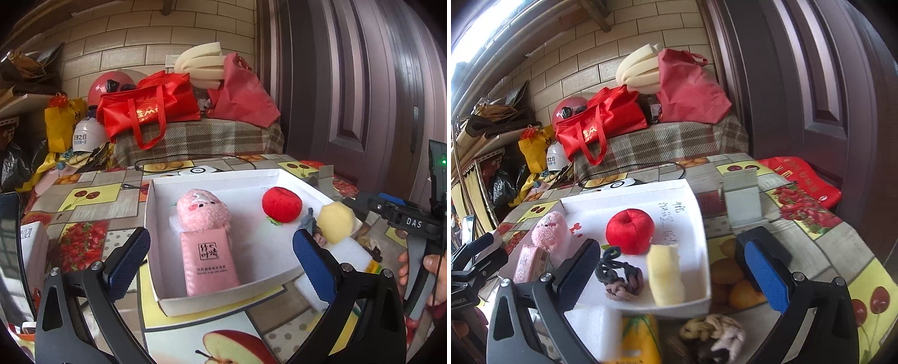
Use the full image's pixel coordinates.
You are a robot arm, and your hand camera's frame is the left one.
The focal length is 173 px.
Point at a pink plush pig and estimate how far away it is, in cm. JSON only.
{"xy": [202, 210], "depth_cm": 18.9}
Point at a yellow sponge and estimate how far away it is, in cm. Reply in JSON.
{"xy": [337, 221], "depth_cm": 20.5}
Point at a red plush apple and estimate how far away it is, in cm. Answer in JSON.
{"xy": [282, 203], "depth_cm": 24.7}
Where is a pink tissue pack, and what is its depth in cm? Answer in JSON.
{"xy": [208, 260], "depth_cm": 14.8}
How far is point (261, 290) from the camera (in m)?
0.142
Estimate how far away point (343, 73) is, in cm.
51.6
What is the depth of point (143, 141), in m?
0.565
